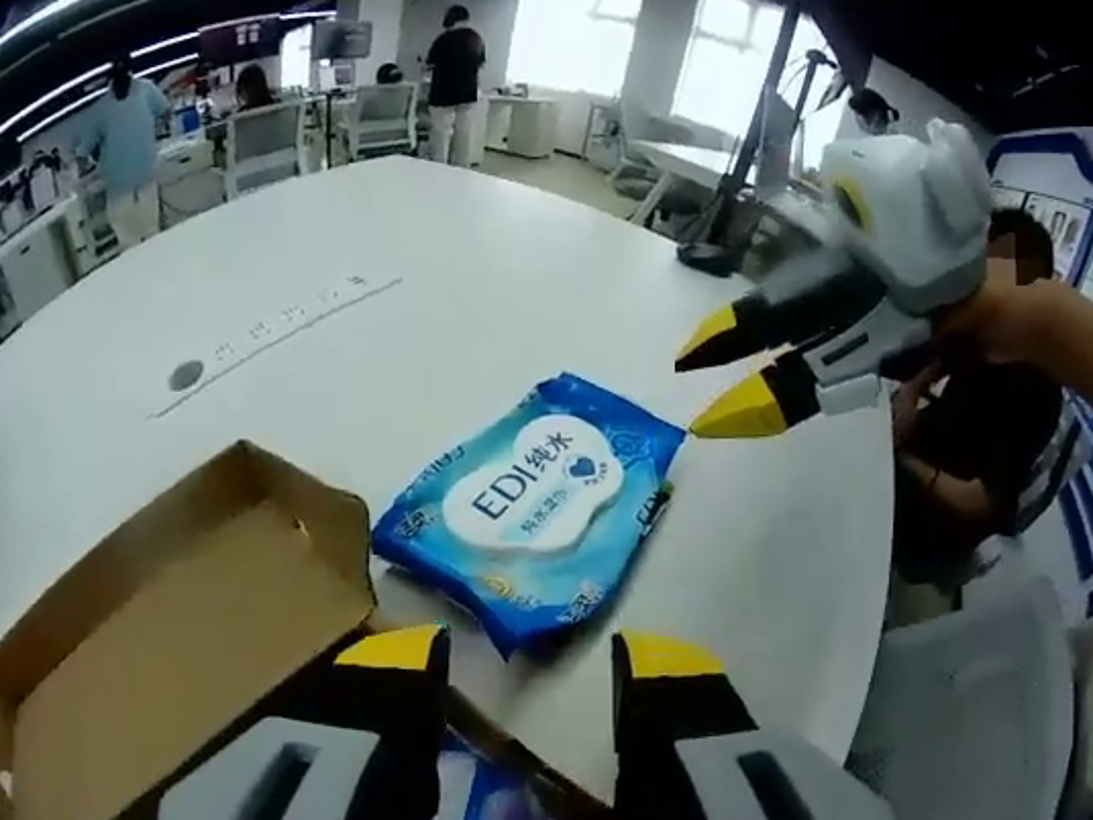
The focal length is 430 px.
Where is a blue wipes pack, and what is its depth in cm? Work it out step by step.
Position in the image: (533, 502)
Edge pixels: (466, 441), (627, 570)
Span in pixels = sqrt((627 - 466)^2 + (570 - 441)^2) = 206 px
True span ≈ 11.6 cm
Depth = focal length * true span / span in pixels = 430 * 11.6 / 206 = 24.2 cm
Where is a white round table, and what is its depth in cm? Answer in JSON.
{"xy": [472, 268], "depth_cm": 48.0}
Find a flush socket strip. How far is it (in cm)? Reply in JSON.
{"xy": [298, 323], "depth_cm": 37.1}
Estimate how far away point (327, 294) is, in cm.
41.0
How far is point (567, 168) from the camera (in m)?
3.705
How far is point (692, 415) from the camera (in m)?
0.355
